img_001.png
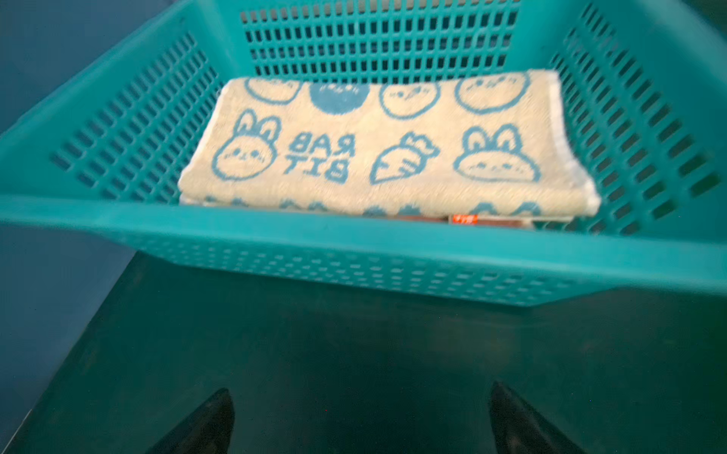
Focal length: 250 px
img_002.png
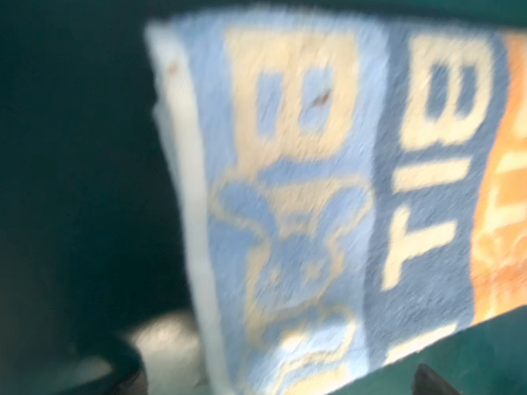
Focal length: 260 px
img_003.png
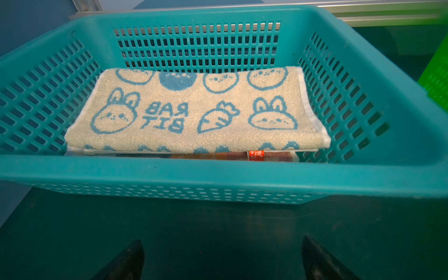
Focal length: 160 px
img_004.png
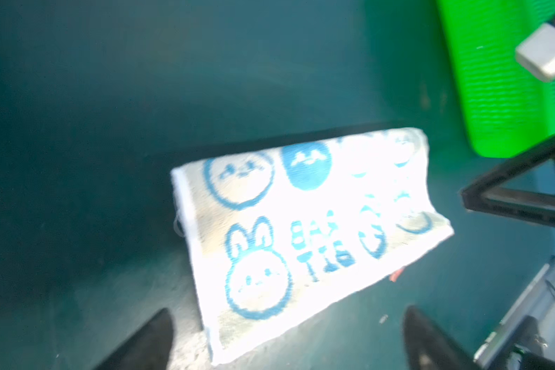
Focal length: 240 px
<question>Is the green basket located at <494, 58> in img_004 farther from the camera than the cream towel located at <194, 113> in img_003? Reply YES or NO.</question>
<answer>YES</answer>
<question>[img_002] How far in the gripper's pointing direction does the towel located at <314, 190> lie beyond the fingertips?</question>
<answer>Around 2.7 centimetres</answer>
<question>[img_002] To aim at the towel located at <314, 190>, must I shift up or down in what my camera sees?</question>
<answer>Up</answer>
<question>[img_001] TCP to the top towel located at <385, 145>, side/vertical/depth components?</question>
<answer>Right by 2.1 centimetres, up by 5.9 centimetres, forward by 13.3 centimetres</answer>
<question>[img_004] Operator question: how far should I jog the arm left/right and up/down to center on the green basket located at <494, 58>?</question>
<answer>Right by 25.2 centimetres, up by 7.0 centimetres</answer>
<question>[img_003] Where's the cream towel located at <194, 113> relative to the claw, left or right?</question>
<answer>Left</answer>
